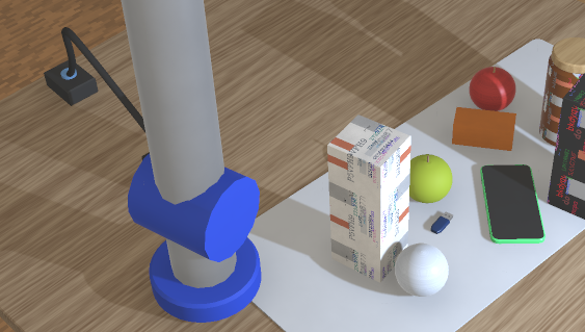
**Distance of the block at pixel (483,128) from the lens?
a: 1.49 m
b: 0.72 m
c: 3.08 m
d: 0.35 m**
a: 1.49 m

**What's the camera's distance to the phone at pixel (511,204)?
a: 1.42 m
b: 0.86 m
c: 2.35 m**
a: 1.42 m

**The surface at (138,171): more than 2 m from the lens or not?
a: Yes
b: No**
b: No

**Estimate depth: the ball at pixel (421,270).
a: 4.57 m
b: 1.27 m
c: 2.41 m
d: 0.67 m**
b: 1.27 m

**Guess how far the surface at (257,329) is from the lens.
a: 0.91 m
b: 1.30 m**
b: 1.30 m

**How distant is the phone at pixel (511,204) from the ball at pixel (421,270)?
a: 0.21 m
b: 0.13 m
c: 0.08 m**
a: 0.21 m

